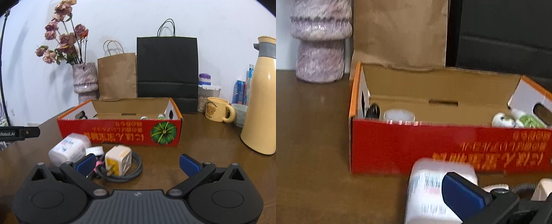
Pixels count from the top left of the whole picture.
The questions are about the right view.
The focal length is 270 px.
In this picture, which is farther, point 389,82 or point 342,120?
point 389,82

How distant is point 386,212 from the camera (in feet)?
0.835

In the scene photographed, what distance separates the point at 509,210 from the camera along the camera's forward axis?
0.290ft

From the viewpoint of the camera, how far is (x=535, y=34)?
0.552 meters

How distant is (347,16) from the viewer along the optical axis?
54.0 centimetres

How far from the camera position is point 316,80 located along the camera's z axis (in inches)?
21.98

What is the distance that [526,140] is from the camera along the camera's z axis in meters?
0.315

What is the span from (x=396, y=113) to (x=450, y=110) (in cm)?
14.9

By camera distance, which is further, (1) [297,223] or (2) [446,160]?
(2) [446,160]

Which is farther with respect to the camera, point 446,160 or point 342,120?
point 342,120

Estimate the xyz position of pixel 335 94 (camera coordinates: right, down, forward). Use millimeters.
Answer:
(-153, -34, 513)

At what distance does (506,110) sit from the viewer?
0.546 m

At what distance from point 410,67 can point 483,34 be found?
183mm

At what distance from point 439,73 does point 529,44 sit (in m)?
0.233

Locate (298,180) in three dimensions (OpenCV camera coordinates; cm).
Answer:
(-12.4, 7.7, 27.4)

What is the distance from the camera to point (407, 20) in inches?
22.34

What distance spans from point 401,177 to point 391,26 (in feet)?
1.225
